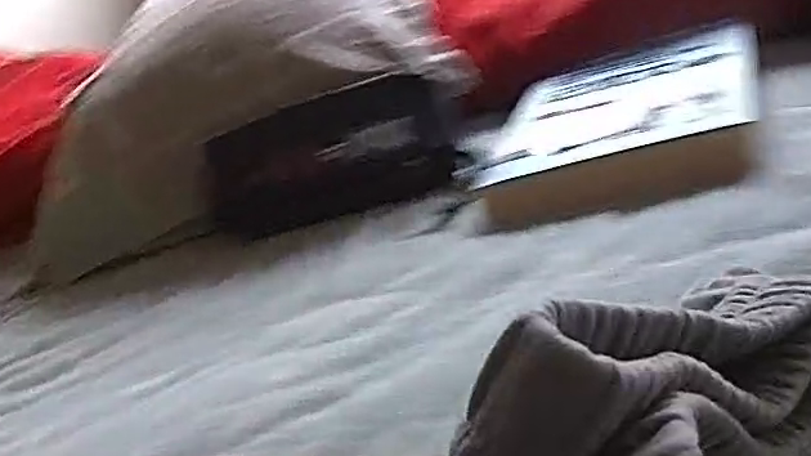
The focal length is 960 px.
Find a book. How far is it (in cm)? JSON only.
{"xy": [648, 125], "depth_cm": 61.9}
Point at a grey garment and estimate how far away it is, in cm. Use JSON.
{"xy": [618, 434], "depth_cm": 9.7}
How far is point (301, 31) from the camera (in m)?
0.792
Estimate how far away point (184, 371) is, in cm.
54.8
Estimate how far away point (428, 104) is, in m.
0.712
